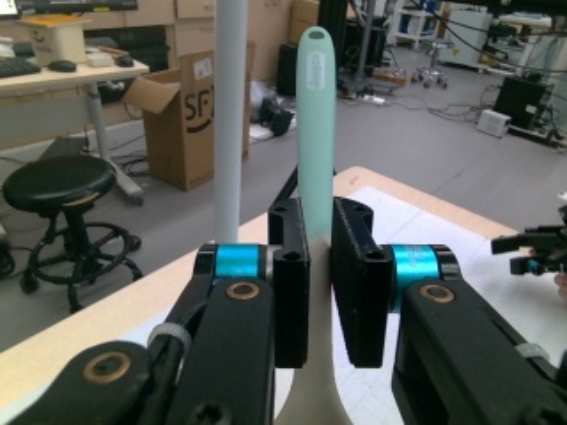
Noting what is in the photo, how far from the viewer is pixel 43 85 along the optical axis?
1.299m

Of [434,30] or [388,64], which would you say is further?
[434,30]

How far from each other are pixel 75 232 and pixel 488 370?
1365 mm

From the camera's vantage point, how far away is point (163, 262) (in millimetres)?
1530

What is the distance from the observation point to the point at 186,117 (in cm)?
180.9

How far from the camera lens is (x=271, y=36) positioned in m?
3.320

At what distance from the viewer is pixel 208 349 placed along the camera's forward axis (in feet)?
0.183

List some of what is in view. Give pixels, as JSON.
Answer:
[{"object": "pale green utensil handle", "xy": [316, 133]}]

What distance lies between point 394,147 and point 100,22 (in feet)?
6.974

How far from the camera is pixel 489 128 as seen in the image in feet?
10.929

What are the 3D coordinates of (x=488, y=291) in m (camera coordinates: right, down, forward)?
(0.314, 0.121, 0.590)

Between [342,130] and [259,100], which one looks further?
[342,130]

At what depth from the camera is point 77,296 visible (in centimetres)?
133.1

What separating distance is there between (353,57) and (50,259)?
384.1 cm

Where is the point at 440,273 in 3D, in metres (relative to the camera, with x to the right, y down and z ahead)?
(0.032, 0.012, 0.079)

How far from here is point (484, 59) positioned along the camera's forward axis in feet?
16.216

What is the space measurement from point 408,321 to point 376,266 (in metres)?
0.012

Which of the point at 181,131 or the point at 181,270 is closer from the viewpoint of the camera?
the point at 181,270
